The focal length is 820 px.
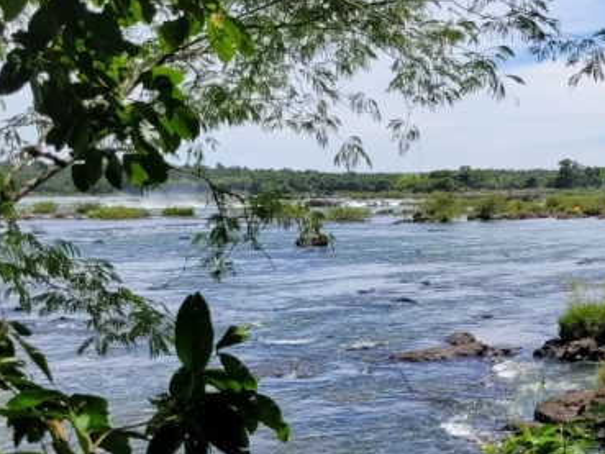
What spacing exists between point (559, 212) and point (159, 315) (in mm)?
44009

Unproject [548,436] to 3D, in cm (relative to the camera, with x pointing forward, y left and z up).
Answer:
(238, -73, -63)

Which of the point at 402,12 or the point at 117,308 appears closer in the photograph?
the point at 402,12

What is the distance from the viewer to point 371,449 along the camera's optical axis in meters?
8.84

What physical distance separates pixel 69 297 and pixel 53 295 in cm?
24

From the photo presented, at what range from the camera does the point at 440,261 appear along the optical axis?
82.1ft

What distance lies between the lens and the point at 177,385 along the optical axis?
1.09 meters

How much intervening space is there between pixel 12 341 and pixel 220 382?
572 mm

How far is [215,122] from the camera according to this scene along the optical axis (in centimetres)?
442

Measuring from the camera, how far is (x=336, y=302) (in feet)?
57.8

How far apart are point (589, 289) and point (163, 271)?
35.0 feet

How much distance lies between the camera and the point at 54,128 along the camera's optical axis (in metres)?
1.17

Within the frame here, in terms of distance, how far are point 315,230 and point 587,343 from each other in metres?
9.11

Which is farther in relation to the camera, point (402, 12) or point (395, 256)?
point (395, 256)

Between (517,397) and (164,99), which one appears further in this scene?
(517,397)

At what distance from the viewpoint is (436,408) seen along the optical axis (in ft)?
33.2

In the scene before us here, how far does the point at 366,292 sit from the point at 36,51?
17854 mm

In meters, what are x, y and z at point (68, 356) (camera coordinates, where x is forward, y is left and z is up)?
(12.85, 3.52, -1.96)

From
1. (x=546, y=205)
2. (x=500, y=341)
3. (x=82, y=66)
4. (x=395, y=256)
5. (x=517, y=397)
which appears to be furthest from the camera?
(x=546, y=205)

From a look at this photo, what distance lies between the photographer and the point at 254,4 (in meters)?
3.89

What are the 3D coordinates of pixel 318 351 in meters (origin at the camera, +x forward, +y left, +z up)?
(13.30, -0.27, -2.01)

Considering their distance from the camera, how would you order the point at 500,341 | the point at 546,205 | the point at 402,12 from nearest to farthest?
1. the point at 402,12
2. the point at 500,341
3. the point at 546,205

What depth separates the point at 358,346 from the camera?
13552mm
